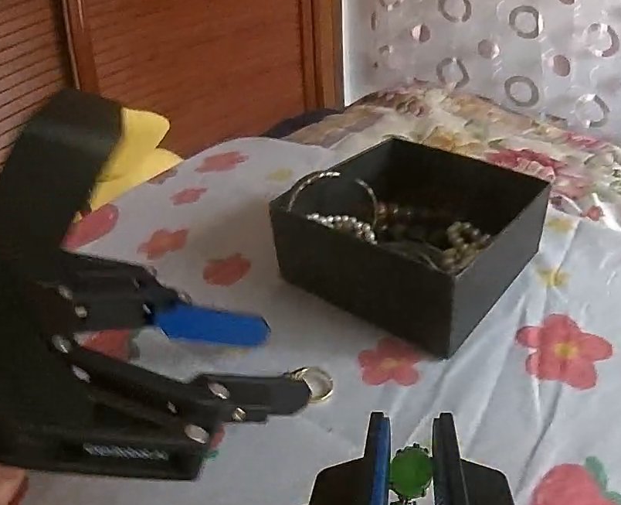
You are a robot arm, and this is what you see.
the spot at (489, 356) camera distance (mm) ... 236
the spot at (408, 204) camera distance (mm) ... 353
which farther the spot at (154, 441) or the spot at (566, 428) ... spot at (566, 428)
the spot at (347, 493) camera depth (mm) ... 85
